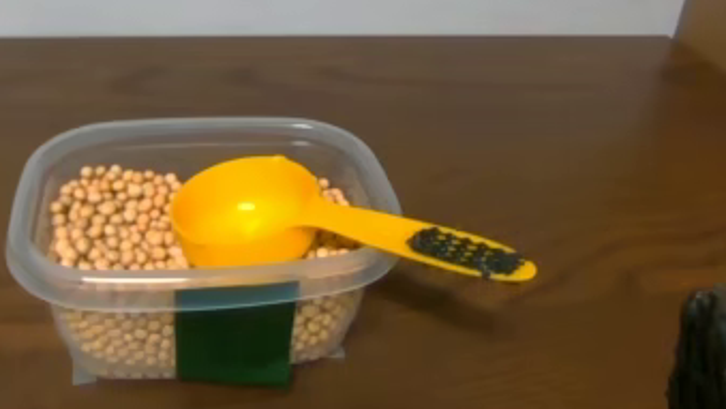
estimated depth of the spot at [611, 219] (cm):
44
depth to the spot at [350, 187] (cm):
33
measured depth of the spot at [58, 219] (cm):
29
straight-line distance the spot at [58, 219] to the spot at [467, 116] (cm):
33
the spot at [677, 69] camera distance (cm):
65
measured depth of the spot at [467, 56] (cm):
62
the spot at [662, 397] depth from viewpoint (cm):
33
